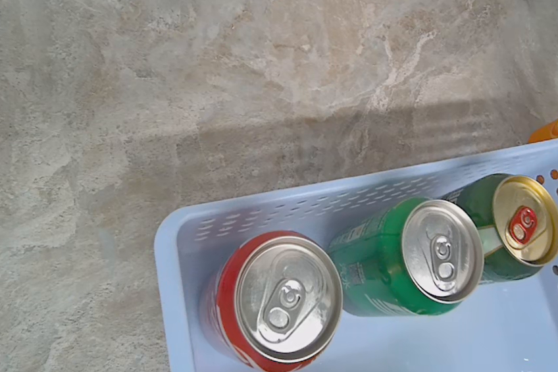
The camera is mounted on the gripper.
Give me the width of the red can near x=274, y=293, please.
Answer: Close to 0.059 meters.
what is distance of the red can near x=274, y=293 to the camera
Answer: The camera is 0.203 meters from the red can near x=274, y=293.
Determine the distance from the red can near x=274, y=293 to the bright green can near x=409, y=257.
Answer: About 0.076 meters, straight-line.
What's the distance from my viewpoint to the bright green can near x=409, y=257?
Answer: 0.235 meters or so.
